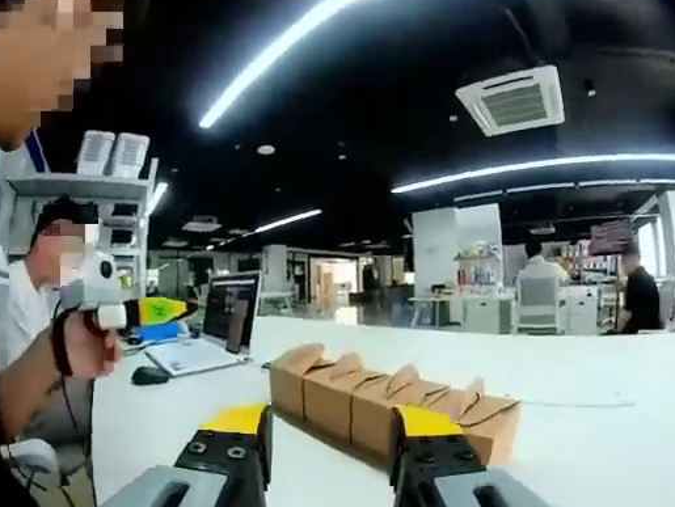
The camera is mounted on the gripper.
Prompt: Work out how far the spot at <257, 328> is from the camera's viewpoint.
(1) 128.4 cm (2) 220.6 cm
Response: 1

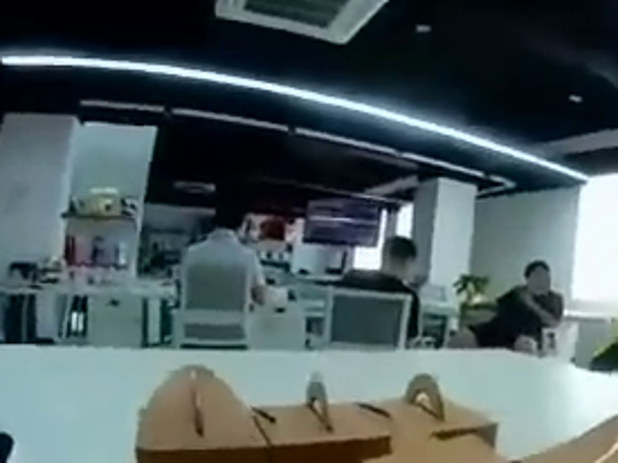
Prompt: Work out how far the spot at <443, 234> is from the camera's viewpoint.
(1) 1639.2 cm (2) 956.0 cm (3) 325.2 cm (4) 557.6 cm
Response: 4

